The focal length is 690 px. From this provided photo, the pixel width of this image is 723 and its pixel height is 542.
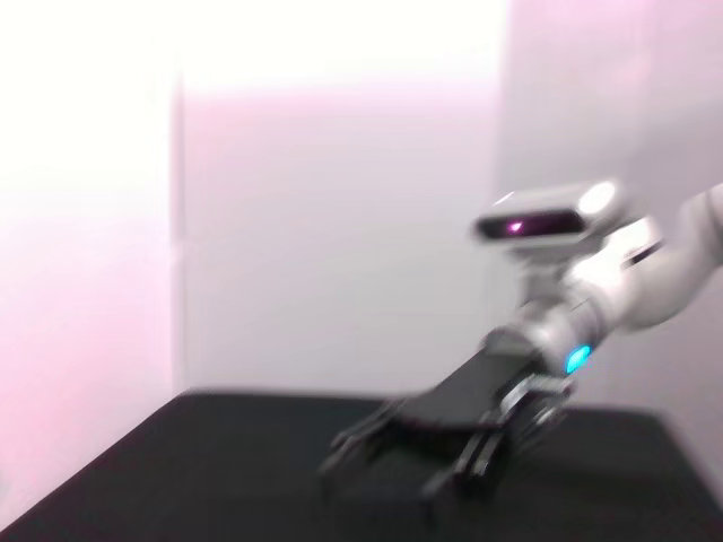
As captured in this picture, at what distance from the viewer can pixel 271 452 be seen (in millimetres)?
677

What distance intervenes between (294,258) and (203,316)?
134 millimetres

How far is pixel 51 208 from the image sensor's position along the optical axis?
1.906 ft

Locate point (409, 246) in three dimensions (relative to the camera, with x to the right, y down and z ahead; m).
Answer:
(0.067, -0.033, 0.826)

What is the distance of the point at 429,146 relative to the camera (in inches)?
31.77

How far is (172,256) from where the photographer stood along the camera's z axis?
2.639 ft

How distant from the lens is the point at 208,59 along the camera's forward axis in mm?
805

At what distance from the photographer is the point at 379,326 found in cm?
84.2

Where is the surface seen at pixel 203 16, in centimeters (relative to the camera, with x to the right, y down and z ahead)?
(-17.2, -29.7, 79.7)

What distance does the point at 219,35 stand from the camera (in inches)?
31.50

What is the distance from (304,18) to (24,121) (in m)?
0.363

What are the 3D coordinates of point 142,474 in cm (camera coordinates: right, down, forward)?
(-19.2, 18.3, 63.0)

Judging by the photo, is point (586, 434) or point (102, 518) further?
point (586, 434)

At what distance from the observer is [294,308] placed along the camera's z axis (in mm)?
844

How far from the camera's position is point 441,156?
31.82 inches

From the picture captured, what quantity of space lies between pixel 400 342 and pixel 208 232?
0.885 ft

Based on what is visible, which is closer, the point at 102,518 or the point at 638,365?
the point at 102,518

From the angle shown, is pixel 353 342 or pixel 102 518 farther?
pixel 353 342

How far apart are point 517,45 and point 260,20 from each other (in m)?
0.295

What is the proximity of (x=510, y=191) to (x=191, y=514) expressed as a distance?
49.6 centimetres

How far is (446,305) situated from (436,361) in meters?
0.071
